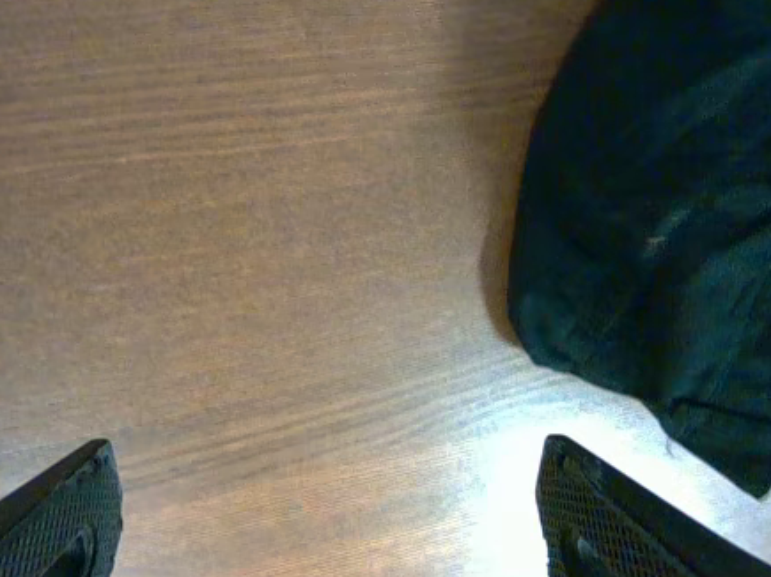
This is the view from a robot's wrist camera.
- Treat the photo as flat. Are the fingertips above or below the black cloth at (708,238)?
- below
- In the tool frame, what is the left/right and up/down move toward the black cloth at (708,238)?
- right 19 cm, down 4 cm
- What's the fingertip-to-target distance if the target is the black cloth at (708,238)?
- ~28 cm
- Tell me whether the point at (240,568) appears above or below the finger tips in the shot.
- below
